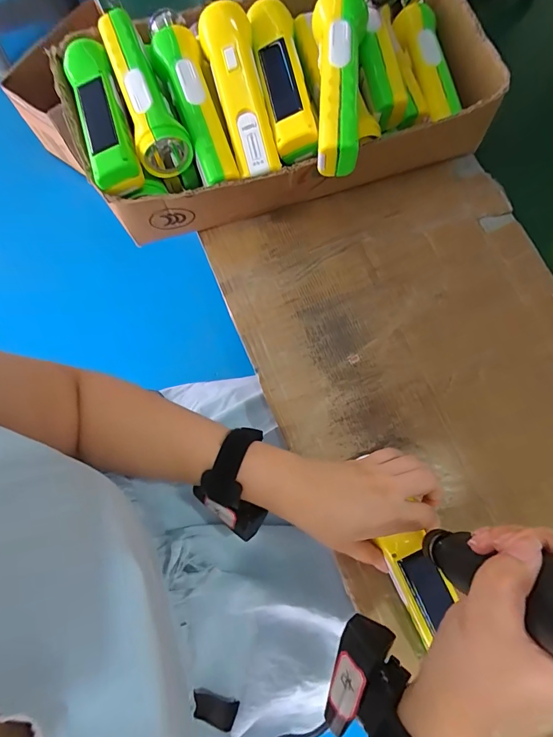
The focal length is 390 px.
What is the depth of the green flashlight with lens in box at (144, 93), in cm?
38.6
